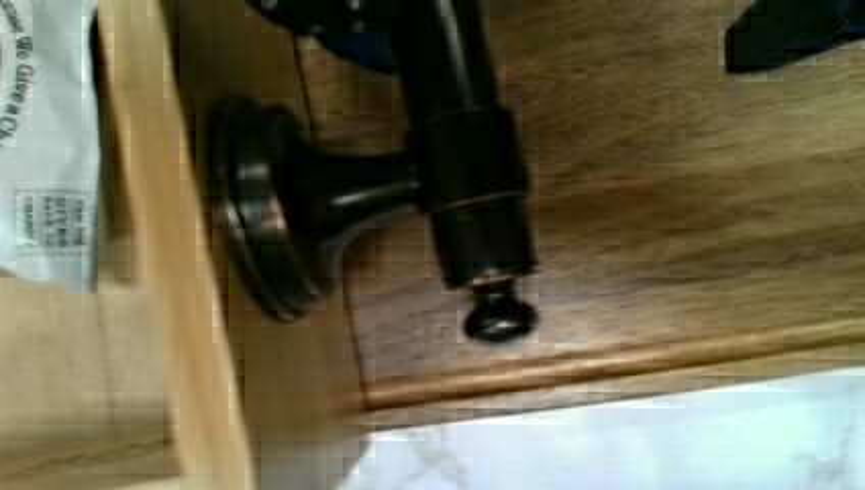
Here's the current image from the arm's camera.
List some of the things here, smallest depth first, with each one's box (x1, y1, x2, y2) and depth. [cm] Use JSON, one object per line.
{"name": "black plastic part", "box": [392, 0, 498, 127], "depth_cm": 13.1}
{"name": "black plastic part", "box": [406, 106, 528, 212], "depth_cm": 13.1}
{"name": "black plastic part", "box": [430, 196, 537, 288], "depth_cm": 13.2}
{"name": "black plastic part", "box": [465, 280, 539, 343], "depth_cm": 13.7}
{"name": "black plastic part", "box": [208, 96, 416, 321], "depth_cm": 14.3}

